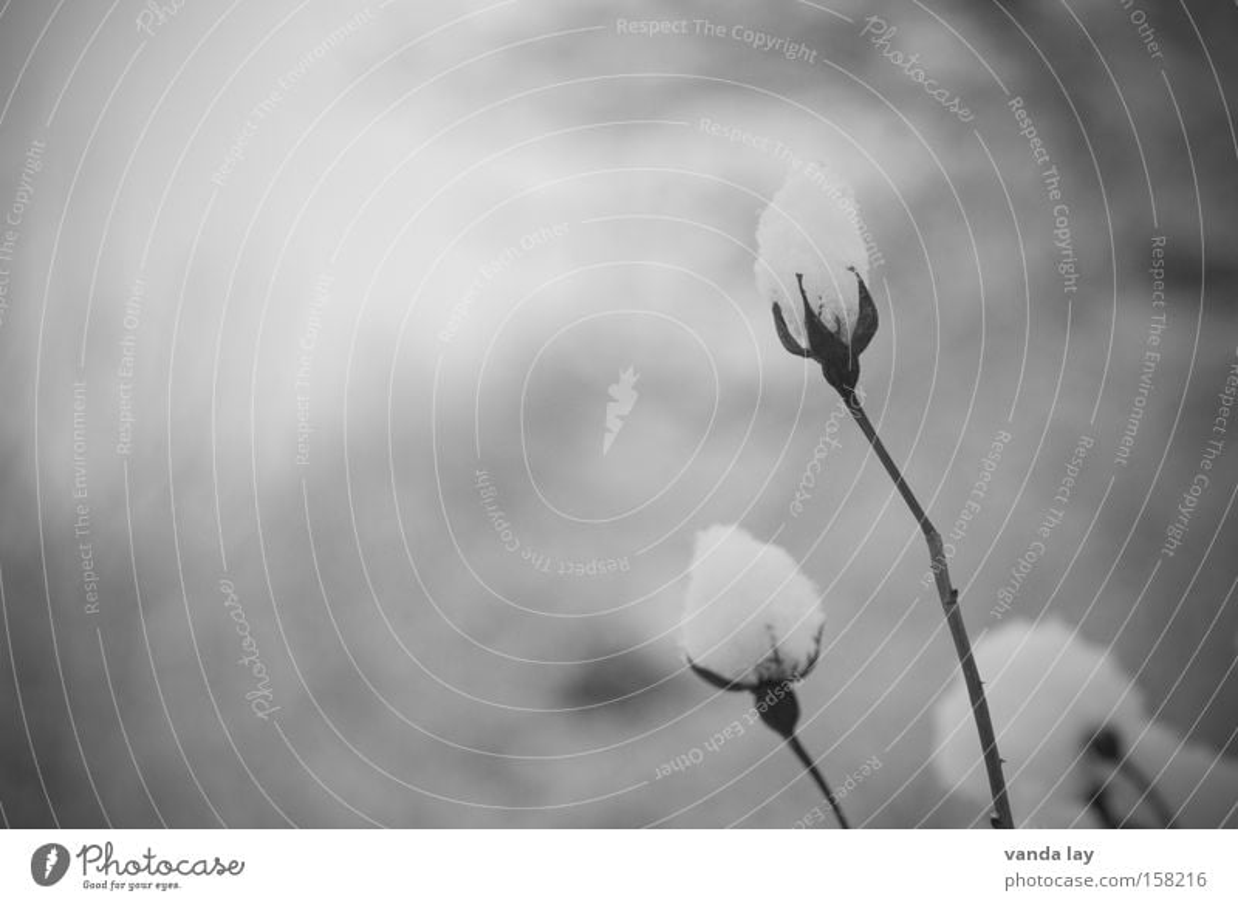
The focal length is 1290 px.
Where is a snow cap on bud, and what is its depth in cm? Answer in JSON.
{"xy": [817, 273], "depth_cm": 28.4}
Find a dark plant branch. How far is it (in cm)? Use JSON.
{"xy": [952, 618], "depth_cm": 28.0}
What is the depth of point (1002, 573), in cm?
28.1
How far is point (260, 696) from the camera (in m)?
0.28
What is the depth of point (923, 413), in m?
0.28
